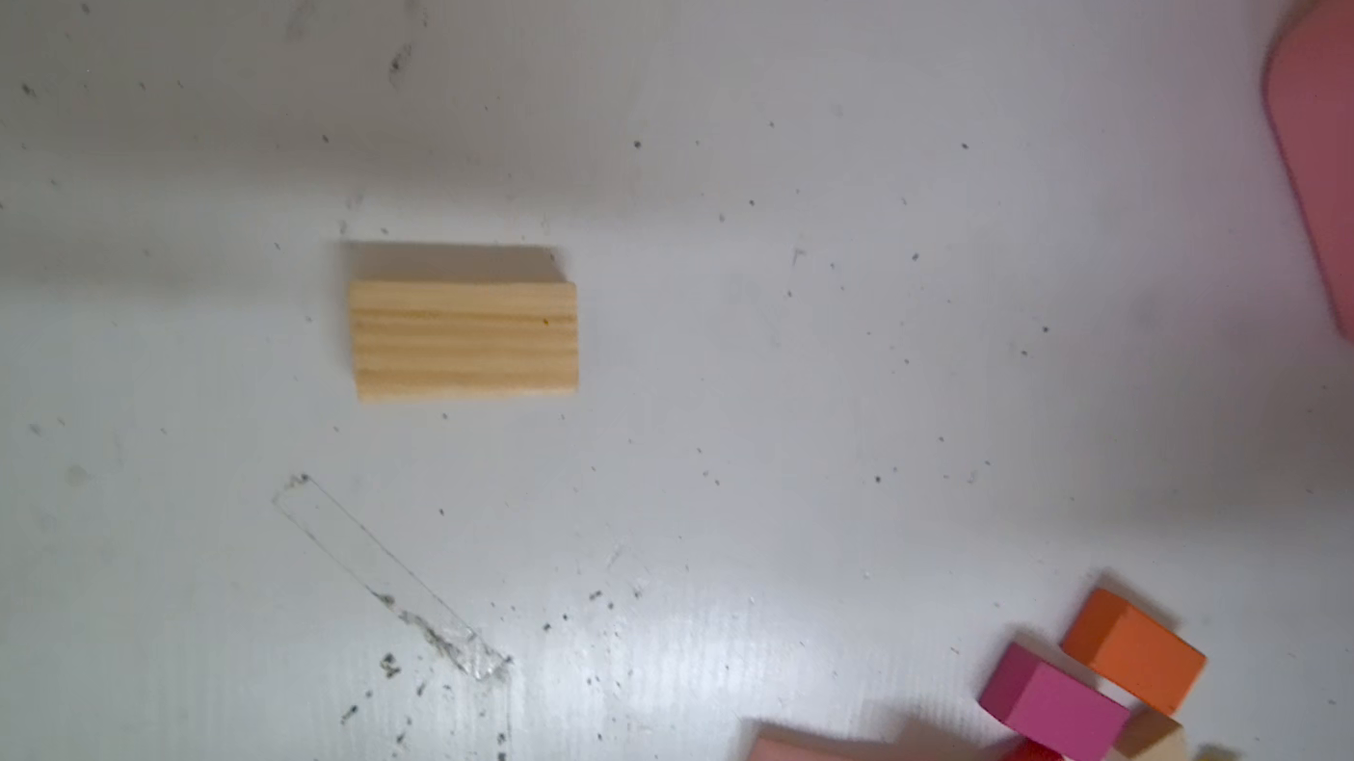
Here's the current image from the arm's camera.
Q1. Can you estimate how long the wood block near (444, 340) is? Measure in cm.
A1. Roughly 5.9 cm.

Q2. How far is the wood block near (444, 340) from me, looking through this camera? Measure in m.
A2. It's roughly 0.173 m from the lens.

